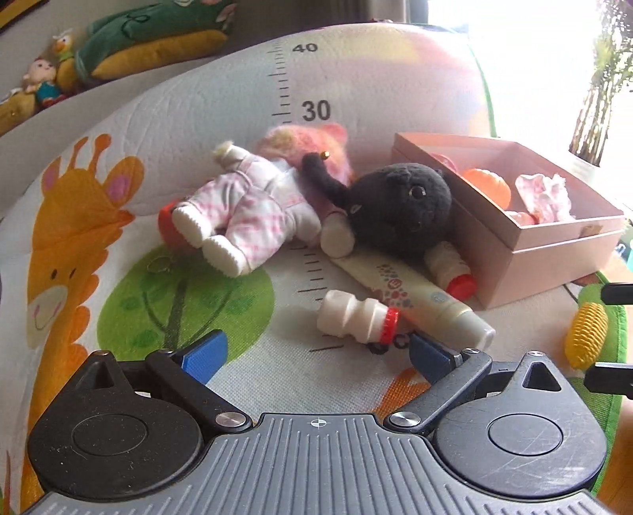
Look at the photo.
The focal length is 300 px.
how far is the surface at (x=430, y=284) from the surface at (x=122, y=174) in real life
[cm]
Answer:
33.3 cm
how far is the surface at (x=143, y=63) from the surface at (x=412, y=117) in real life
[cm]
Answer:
81.4 cm
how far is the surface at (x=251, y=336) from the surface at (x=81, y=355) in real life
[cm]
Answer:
13.0 cm
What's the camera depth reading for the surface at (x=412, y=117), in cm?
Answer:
31.6 cm
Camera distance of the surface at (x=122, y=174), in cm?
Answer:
27.7 cm
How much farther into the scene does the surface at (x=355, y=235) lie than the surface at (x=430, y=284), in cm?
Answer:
4.2 cm
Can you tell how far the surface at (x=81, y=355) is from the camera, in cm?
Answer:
15.3 cm
